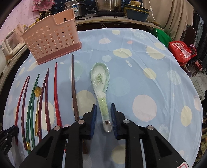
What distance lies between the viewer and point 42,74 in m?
0.186

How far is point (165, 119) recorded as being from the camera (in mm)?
102

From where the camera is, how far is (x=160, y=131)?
0.093m

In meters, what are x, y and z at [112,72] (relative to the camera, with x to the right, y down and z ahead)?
(0.017, -0.030, 0.165)

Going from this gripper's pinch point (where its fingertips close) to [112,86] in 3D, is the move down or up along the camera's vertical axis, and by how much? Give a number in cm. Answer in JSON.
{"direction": "up", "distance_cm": 3.7}

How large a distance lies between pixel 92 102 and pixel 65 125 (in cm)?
6.3

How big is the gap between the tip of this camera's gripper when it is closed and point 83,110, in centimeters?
3.5

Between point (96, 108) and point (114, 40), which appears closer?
point (96, 108)

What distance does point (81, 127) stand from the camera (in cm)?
7.1

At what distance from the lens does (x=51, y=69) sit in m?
0.191

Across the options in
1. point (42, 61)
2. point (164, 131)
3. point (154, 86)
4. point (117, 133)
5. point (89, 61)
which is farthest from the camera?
point (42, 61)

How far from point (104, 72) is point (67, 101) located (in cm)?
8.8

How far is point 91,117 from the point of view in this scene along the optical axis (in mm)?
87

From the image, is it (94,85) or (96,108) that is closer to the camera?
(96,108)

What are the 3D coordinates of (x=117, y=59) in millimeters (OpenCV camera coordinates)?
(33, -66, 186)

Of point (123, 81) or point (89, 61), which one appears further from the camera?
point (89, 61)

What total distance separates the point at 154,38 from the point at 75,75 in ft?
1.128

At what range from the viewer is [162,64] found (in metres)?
0.169

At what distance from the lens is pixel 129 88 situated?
14.3cm

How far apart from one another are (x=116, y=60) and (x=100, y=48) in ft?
0.257

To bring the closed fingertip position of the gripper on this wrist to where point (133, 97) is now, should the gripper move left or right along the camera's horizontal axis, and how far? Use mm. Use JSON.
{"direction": "right", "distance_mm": 50}

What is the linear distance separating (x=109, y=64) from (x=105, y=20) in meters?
0.501

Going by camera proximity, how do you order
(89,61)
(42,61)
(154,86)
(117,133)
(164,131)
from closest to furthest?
(117,133) → (164,131) → (154,86) → (89,61) → (42,61)

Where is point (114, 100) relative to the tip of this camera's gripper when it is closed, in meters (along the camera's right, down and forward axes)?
(0.017, -0.014, 0.003)

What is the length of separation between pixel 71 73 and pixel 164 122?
21.8 centimetres

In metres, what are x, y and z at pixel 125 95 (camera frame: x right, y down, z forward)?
(0.037, 0.015, 0.135)

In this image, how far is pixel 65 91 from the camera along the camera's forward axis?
14.9 cm
